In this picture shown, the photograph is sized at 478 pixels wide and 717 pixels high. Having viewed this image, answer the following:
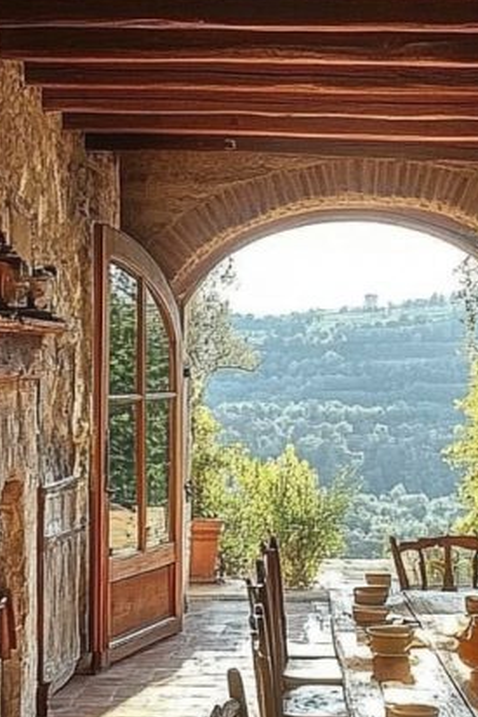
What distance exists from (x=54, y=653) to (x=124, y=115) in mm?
2585

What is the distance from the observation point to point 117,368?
761 cm

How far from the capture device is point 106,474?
7.32m

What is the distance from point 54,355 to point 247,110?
1463mm

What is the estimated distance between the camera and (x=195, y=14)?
16.3 ft

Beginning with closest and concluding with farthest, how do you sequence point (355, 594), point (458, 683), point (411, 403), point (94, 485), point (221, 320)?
point (458, 683)
point (355, 594)
point (94, 485)
point (221, 320)
point (411, 403)

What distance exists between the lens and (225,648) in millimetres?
7722

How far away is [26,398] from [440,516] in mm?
11121

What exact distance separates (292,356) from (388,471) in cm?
286

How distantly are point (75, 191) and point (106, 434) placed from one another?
4.17 feet

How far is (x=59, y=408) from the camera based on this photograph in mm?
6794

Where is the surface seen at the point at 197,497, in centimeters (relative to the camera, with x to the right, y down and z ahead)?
(-33, 110, 1090)

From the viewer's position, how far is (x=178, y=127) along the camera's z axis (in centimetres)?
708

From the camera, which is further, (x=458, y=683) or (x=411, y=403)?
(x=411, y=403)

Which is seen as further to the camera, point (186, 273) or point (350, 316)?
point (350, 316)

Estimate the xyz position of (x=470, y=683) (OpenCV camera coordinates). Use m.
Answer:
(0.59, 0.83, 3.48)

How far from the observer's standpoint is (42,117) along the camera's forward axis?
21.3 feet

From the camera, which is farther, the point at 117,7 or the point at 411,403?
the point at 411,403

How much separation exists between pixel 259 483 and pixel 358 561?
2.41m

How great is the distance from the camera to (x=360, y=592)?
4.77 meters

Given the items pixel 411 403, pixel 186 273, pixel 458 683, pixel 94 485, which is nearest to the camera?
pixel 458 683

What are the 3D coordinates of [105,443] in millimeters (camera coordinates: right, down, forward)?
(-703, 453, 7332)

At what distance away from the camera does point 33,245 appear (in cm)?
627
